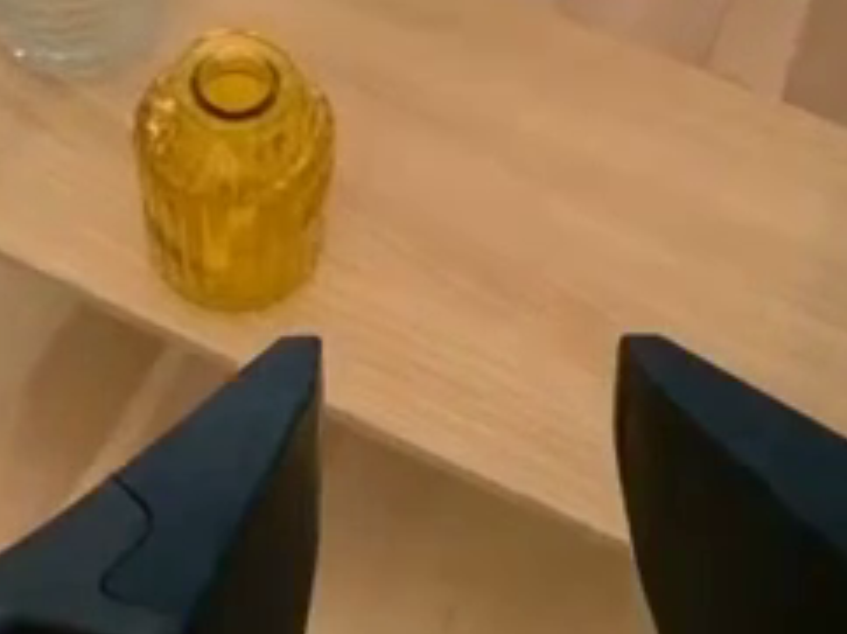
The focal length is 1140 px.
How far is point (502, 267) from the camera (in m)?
0.410
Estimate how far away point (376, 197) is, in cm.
42.0
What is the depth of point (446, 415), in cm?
38.0
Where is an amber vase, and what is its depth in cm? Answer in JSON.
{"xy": [236, 120], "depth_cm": 32.3}
